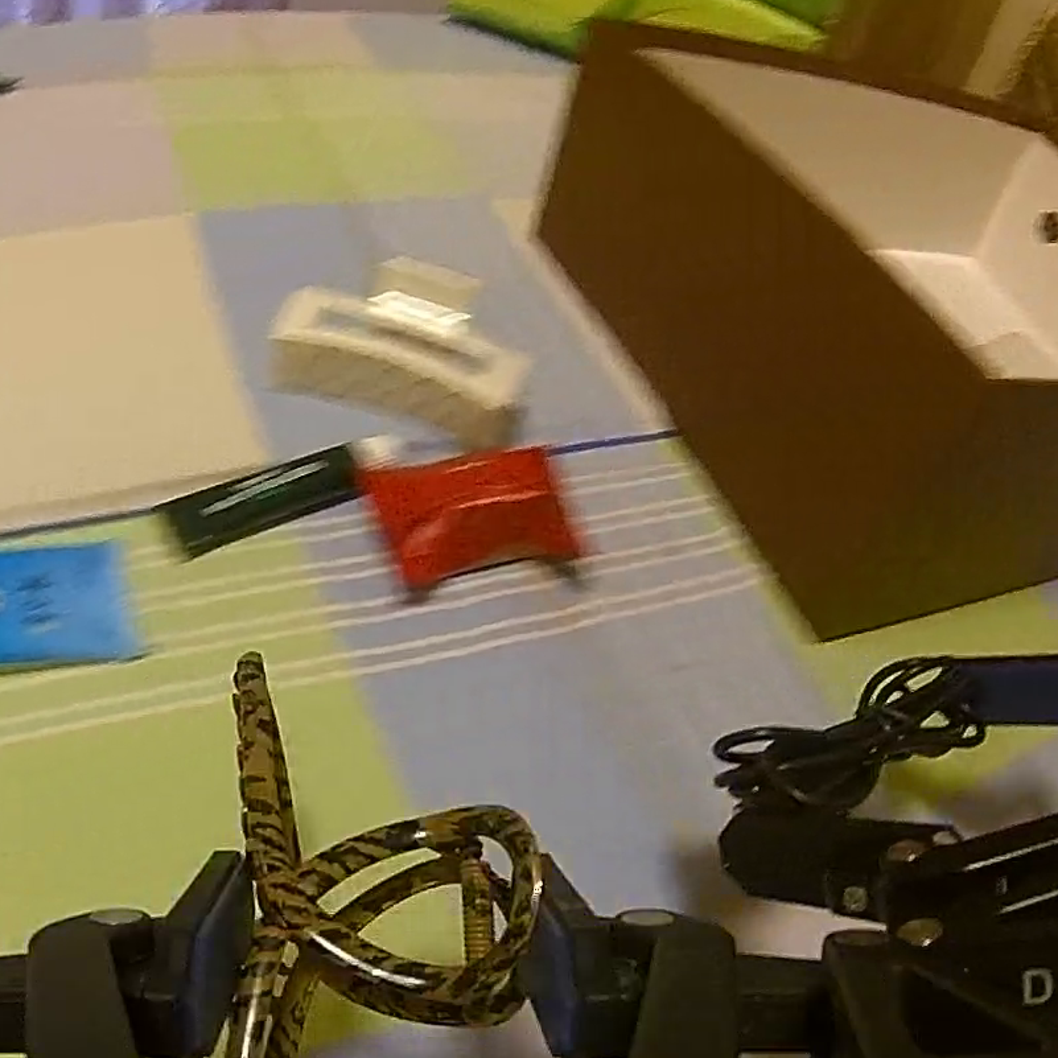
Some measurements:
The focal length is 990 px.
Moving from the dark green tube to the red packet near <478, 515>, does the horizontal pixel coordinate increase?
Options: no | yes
yes
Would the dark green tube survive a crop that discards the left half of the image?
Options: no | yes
no
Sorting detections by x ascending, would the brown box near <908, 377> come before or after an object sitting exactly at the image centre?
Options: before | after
after
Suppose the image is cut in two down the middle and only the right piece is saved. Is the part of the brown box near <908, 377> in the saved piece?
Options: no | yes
yes
